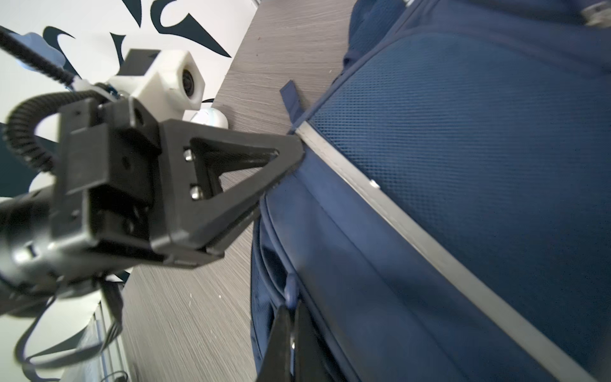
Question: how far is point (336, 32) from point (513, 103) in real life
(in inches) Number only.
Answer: 11.0

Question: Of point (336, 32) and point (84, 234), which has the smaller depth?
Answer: point (84, 234)

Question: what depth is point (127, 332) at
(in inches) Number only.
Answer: 16.0

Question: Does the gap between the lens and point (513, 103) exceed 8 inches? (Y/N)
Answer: N

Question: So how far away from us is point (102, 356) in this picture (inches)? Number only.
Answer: 16.5

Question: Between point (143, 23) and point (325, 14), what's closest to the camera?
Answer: point (325, 14)

